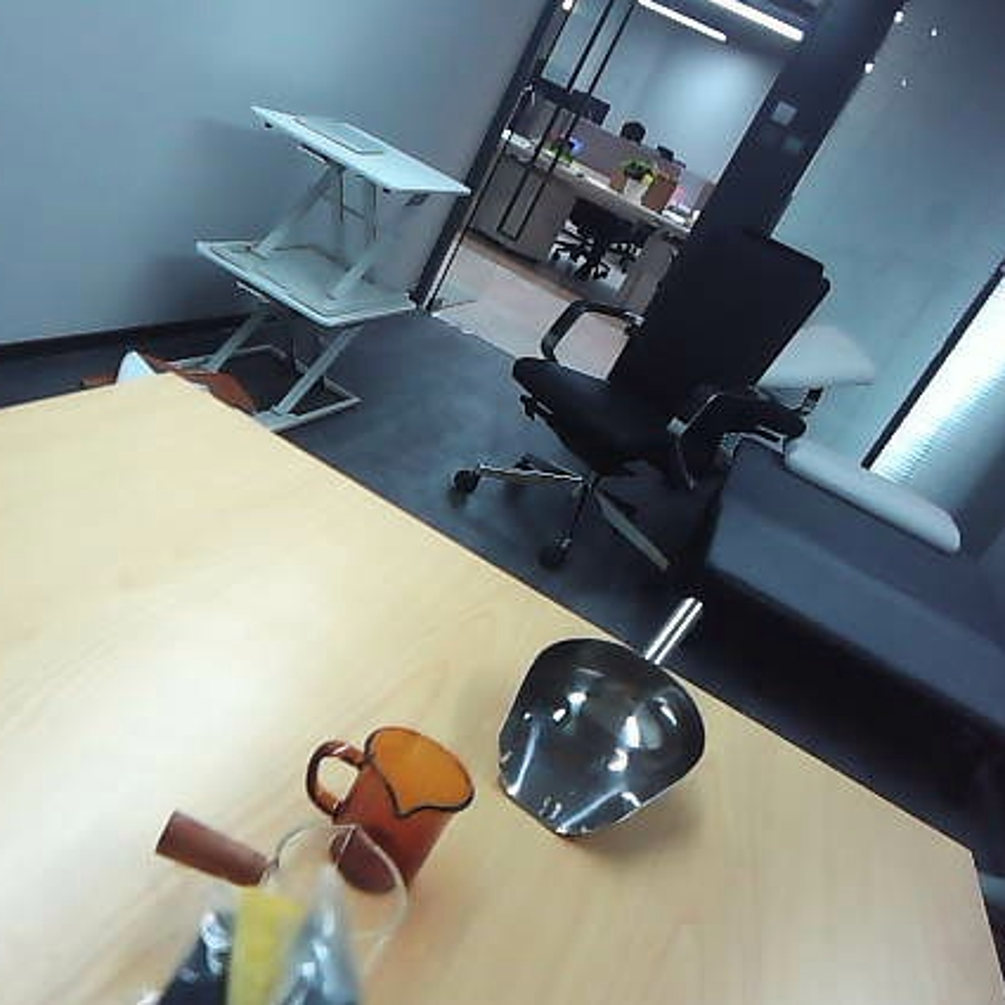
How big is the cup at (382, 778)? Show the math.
Real span ~ 6.6 cm
Endpoints: (339, 741), (441, 829)
Span in the image = sqrt((441 - 339)**2 + (829 - 741)**2) = 135 px
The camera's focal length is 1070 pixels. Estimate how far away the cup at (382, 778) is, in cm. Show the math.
Depth = focal length * real span / span in the image = 1070 * 6.6 / 135 = 52.3 cm
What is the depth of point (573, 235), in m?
5.82
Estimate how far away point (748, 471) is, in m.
4.01
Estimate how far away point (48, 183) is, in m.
2.53
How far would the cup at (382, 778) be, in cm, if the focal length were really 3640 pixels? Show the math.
Depth = focal length * real span / span in the image = 3640 * 6.6 / 135 = 178.0 cm
